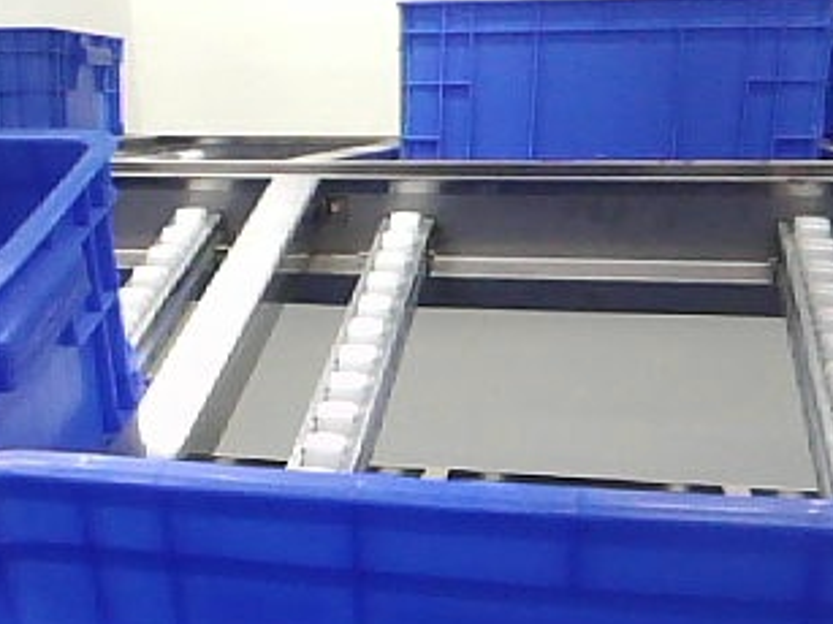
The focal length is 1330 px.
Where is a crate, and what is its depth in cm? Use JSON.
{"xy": [652, 74], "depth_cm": 120.8}
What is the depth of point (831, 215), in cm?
93.3
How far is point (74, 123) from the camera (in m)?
1.78
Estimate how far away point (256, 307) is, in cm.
85.9
